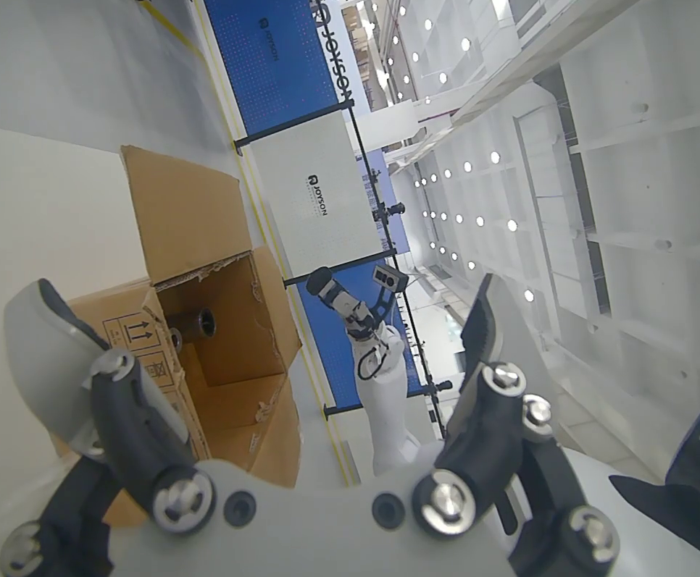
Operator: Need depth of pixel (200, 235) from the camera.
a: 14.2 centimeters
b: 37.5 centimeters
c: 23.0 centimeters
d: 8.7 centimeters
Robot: b
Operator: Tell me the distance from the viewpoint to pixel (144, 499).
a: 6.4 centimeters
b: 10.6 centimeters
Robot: a
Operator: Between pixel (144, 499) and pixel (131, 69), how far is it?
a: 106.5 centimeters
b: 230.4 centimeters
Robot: b
